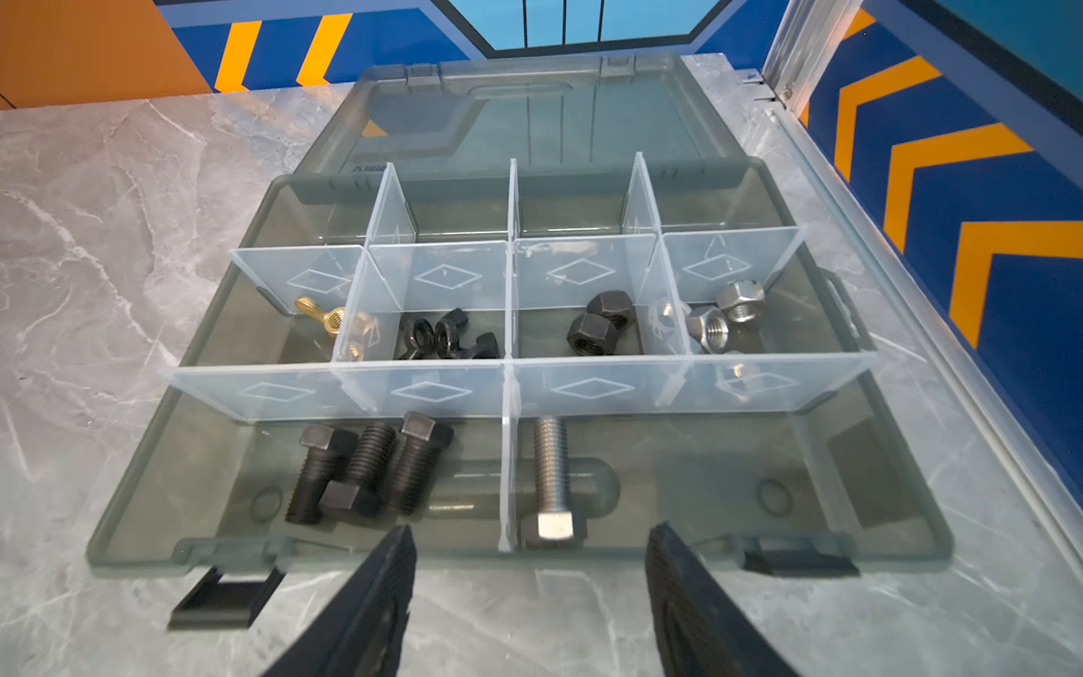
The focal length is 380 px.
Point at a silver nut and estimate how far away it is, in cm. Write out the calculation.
Position in the image: (742, 299)
Edges: (732, 282), (751, 319)
Size in pixels = sqrt((751 - 732)^2 + (319 - 282)^2) = 42 px
Actual size ≈ 2.3 cm
Depth = focal length * actual size / size in pixels = 380 * 2.3 / 42 = 20.8 cm
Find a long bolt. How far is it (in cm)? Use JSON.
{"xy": [329, 443], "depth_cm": 17.4}
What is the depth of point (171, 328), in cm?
24.3
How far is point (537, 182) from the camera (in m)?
0.237
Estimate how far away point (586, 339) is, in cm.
21.3
